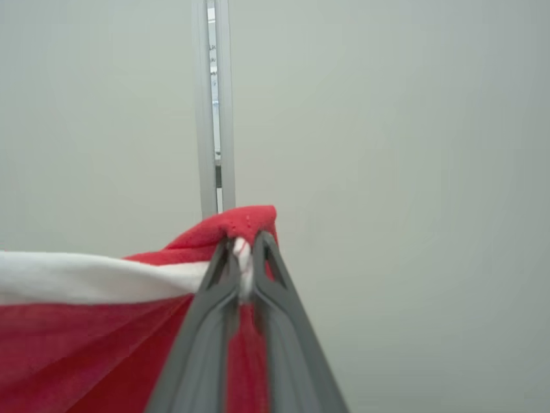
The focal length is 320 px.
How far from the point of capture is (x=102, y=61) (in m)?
0.721

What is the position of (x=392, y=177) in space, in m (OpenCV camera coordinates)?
(0.244, -0.060, 0.710)

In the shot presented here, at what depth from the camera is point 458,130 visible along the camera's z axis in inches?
27.48

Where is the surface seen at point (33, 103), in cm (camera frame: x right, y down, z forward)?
(-60.7, -26.1, 73.7)

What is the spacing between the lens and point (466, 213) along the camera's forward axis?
708 mm

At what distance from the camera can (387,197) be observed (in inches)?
28.11

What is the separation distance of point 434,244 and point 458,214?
7.6cm

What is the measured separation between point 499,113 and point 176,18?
70.5 centimetres

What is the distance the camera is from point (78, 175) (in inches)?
29.32

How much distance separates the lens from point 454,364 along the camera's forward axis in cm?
73.1

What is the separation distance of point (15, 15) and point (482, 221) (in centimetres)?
119.0

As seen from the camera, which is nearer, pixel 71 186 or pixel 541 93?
pixel 541 93

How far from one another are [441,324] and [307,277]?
0.978 ft

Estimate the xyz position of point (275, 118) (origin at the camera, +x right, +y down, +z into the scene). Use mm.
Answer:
(1, -191, 714)

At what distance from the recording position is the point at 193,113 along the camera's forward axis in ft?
2.365

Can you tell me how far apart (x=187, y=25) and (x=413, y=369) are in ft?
3.005

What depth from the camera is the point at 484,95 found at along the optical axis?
27.17 inches

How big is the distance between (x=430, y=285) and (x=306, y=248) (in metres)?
0.269

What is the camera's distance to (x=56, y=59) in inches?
28.58
